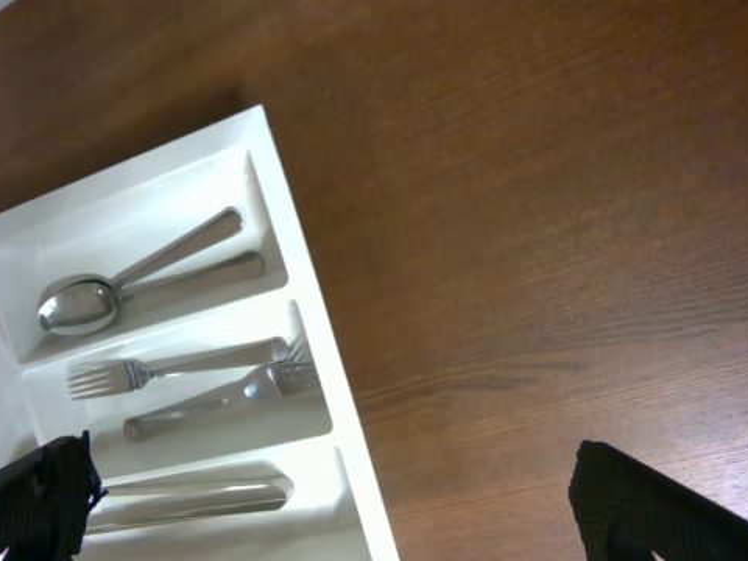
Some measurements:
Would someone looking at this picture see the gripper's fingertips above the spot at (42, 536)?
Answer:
yes
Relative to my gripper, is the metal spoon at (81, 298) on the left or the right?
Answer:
left
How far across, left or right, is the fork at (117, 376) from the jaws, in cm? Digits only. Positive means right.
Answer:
-17.7
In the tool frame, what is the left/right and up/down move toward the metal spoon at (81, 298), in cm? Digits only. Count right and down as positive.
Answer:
[-20.1, 11.2]
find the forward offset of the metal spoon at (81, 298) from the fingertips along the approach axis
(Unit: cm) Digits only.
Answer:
29.0
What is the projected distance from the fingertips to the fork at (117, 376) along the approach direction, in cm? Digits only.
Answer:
27.4
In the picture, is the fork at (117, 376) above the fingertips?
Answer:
yes
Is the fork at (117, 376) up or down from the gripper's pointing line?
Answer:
down
